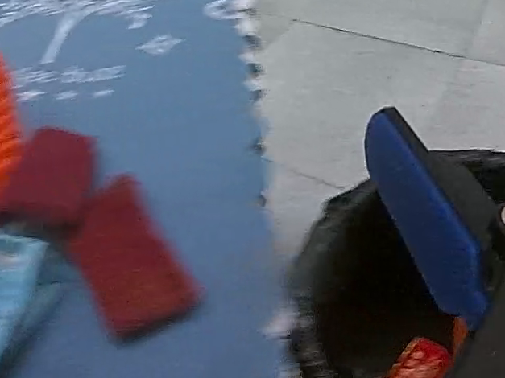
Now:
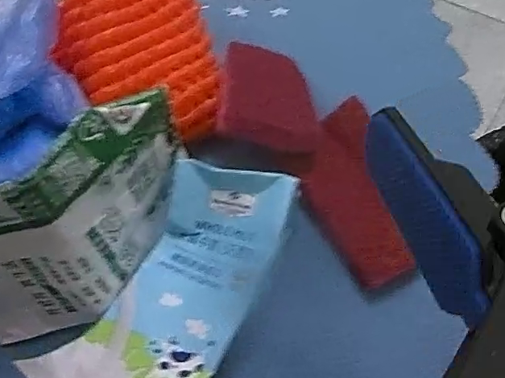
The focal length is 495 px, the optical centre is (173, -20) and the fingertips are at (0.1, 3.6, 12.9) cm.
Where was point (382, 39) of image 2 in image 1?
[184, 112]
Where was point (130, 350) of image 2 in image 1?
out of view
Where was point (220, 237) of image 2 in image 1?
out of view
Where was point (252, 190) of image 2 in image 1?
[18, 251]
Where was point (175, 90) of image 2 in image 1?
out of view
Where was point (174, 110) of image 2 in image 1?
out of view
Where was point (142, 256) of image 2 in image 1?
out of view
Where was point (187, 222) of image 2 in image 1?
out of view
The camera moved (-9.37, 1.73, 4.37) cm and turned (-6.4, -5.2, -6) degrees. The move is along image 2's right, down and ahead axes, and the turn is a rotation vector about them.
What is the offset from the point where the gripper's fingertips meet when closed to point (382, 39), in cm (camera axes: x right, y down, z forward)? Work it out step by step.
In image 1: (184, 112)
Lens distortion: too large to triangulate
Estimated depth ~ 27.2 cm
Right of the camera ~ 12.4 cm
Down from the camera ~ 3.5 cm
Offset = (right, down, depth) - fingertips = (12.4, 3.5, 27.2) - (0.1, 3.6, 12.9) = (12.3, -0.1, 14.3) cm
Between the fingers? no
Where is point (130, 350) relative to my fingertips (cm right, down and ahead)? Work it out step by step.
In image 1: out of view, so can't triangulate
Estimated depth ~ 13.0 cm
Right of the camera ~ -1.4 cm
Down from the camera ~ 12.4 cm
Offset = (right, down, depth) - fingertips = (-1.4, 12.4, 13.0) - (0.1, 3.6, 12.9) = (-1.5, 8.8, 0.1) cm
Between the fingers? no
